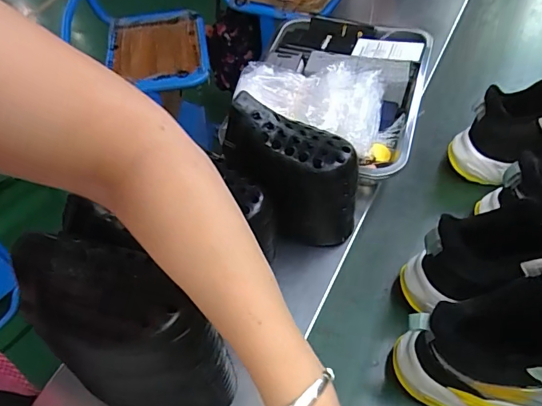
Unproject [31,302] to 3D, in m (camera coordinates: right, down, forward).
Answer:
(-0.193, 0.082, 0.339)

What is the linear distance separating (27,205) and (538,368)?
1570 millimetres

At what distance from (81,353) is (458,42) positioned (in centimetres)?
85.3

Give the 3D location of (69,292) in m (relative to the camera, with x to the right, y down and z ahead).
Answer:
(-0.153, 0.069, 0.320)

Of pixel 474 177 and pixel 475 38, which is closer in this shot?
pixel 474 177

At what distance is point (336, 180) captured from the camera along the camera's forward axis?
0.457m

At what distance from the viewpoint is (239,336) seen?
9.91 inches

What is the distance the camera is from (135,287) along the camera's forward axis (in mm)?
320

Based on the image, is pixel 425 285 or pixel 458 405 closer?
pixel 458 405

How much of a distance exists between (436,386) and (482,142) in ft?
1.065

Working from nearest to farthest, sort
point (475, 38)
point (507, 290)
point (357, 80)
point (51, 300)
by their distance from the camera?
point (51, 300)
point (507, 290)
point (357, 80)
point (475, 38)

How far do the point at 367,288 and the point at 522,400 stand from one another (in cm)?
20.0

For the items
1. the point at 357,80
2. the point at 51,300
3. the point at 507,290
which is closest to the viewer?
the point at 51,300

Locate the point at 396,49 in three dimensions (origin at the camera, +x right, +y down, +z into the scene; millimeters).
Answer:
(198, -235, 723)

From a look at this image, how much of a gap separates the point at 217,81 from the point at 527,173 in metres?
1.193

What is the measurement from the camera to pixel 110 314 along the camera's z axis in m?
0.316

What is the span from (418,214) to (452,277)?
16.6 centimetres

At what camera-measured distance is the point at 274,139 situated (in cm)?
46.4

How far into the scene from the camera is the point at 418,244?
1.873 ft

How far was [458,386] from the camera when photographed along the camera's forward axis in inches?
15.68

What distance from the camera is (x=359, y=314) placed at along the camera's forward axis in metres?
0.519

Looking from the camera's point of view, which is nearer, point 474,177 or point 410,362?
point 410,362

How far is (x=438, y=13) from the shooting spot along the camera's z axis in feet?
2.858
